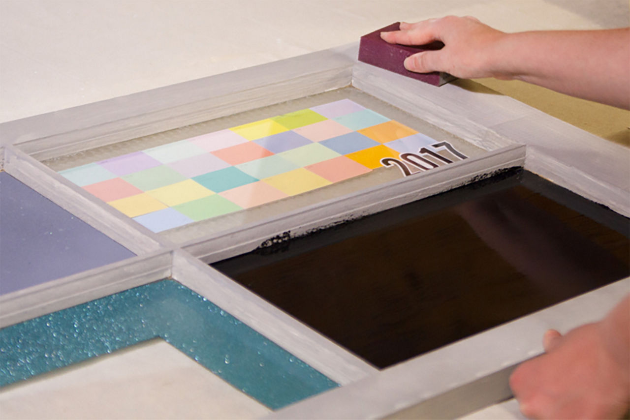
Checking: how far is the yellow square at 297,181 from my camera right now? 4.4 ft.
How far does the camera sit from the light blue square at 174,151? 4.5 ft.
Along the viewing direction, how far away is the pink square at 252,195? 4.3 ft.
